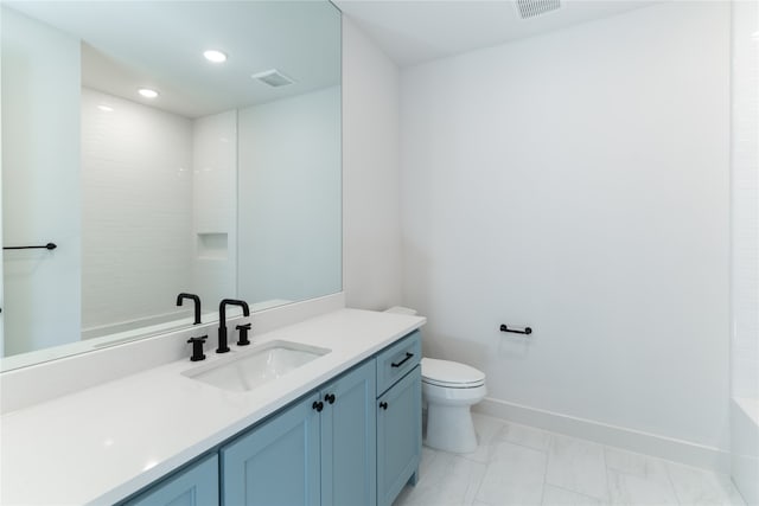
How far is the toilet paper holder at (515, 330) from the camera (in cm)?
242.7
